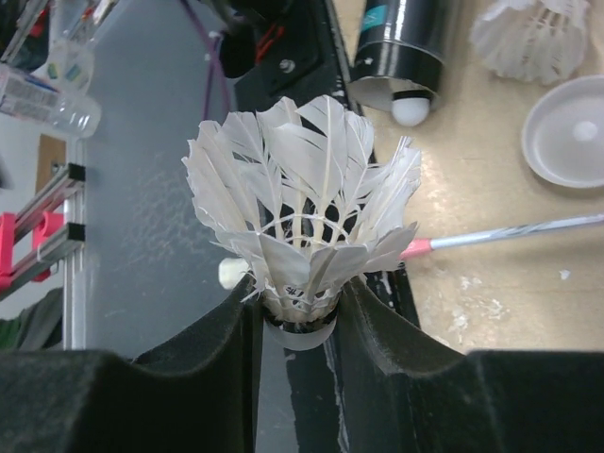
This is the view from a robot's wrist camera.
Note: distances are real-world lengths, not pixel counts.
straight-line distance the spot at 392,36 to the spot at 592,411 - 0.274 m
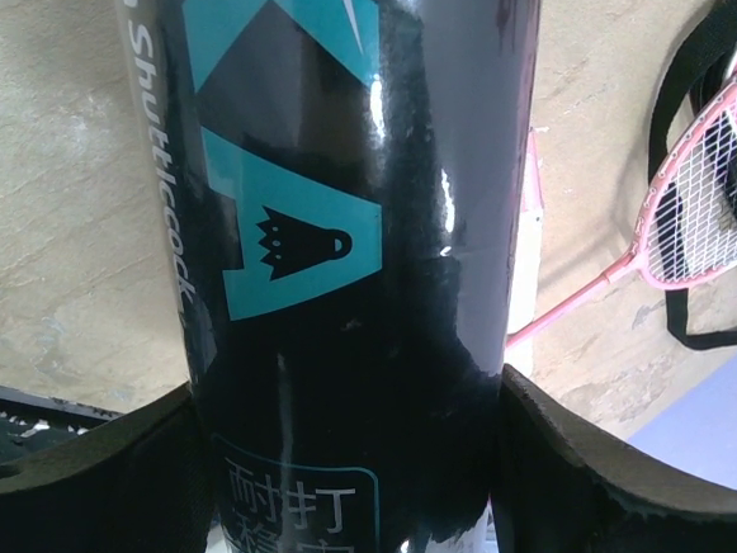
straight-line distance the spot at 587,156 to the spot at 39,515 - 0.292 m
